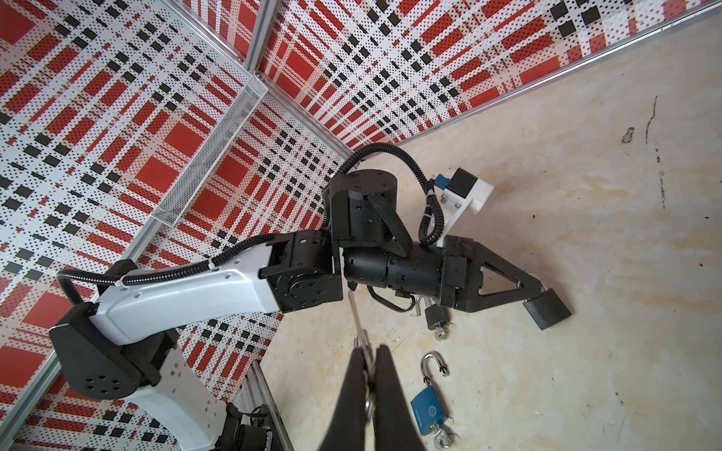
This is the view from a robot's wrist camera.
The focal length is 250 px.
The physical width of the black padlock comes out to 3.2 centimeters.
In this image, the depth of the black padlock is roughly 26.0 centimeters.
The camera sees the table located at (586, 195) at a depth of 29.8 centimeters.
